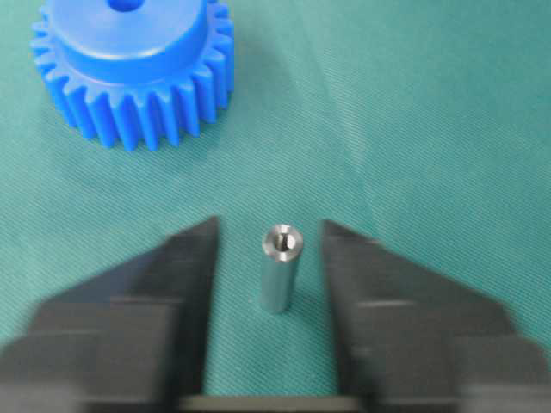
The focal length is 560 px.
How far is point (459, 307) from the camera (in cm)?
9.3
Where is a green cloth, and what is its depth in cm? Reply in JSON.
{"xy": [430, 128], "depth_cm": 24.2}
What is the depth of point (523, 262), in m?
0.213
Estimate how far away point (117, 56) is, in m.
0.197
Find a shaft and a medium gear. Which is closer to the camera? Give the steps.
Shaft: at (280, 268), depth ~ 16.3 cm
Medium gear: at (133, 64), depth ~ 20.0 cm
Compare the depths: 16.3 < 20.0
Closer to the camera: shaft
